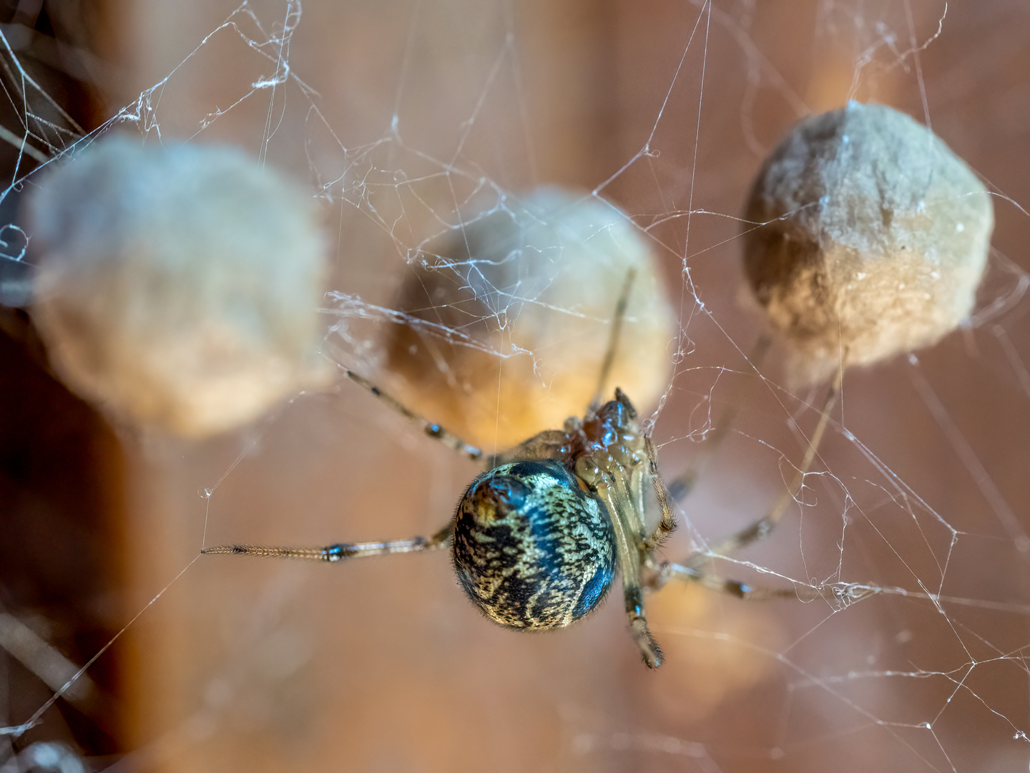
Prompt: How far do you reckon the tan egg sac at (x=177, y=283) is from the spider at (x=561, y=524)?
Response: 0.014 metres.

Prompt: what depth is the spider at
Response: 0.020 metres.

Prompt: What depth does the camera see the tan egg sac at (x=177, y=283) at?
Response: 0.022 metres.

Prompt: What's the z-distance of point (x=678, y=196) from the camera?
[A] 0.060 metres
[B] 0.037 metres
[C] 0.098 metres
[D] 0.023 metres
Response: [D]

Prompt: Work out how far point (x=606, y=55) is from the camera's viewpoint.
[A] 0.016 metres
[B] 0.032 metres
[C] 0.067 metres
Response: [B]

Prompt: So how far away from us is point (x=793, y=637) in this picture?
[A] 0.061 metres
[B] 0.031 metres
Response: [B]

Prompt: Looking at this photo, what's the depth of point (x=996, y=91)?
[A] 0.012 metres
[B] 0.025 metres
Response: [B]

